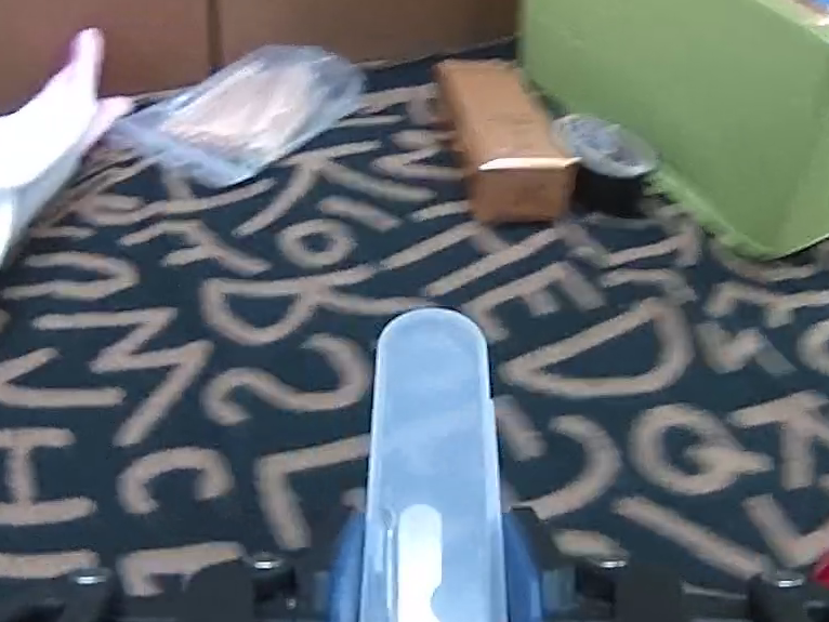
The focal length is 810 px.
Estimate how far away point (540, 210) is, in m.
0.276
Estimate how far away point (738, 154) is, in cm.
27.0
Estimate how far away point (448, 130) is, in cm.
32.3
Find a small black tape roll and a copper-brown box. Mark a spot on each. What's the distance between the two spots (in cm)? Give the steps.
Small black tape roll: at (608, 160), depth ≈ 28.2 cm
Copper-brown box: at (505, 139), depth ≈ 27.4 cm
Difference in the image plane ≈ 3.9 cm
Depth difference = 28.2 - 27.4 = 0.8 cm
Straight-line distance = √(difference in the image plane² + depth difference²) = √(3.9² + 0.8²) = 4.0 cm
